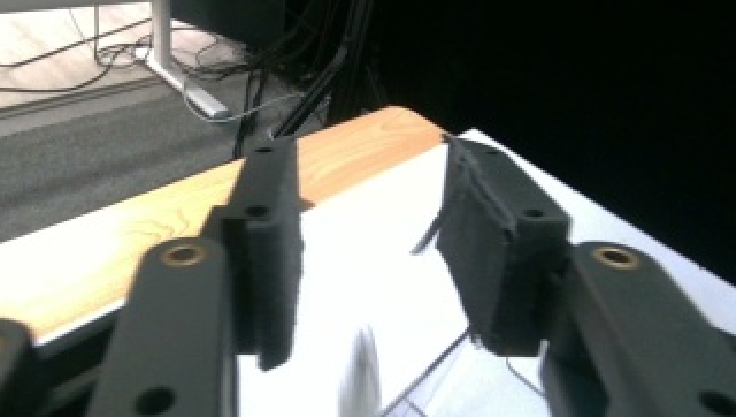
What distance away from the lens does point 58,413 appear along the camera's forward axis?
0.06 m

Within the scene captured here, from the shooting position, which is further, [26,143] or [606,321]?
[26,143]

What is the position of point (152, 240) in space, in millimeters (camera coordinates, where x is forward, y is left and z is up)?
(349, 155, -23)

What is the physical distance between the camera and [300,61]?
174.3 centimetres

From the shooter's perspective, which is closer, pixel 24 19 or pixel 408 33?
pixel 408 33

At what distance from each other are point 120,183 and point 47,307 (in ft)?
3.67

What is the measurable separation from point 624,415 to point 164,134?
5.277 ft

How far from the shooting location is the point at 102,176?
1.29m

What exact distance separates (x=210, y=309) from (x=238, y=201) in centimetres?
2.8

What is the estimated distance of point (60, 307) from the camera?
0.948 feet

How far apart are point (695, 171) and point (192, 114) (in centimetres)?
139.3

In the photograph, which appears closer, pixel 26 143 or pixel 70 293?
pixel 70 293

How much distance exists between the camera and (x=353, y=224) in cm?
38.7

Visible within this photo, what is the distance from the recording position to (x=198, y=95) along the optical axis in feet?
5.42

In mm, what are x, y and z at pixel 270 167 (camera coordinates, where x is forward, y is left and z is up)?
(101, 20, 8)

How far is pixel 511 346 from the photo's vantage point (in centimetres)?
9.8

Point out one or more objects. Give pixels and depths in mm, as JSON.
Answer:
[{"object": "white counter", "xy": [357, 254], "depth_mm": 363}]

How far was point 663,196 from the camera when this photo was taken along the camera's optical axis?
3.488 feet
